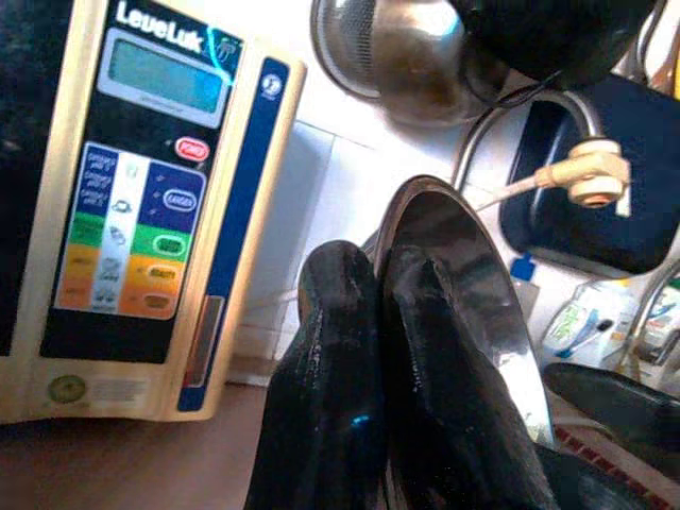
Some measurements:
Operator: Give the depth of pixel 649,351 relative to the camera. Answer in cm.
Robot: It's roughly 74cm from the lens.
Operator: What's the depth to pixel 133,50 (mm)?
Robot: It's about 238mm away.
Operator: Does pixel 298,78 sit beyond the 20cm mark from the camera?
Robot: Yep.
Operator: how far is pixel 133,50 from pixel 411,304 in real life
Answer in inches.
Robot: About 10in.
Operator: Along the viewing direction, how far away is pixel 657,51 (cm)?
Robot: It's 65cm away.
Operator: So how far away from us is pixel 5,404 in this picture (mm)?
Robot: I'd estimate 250mm.
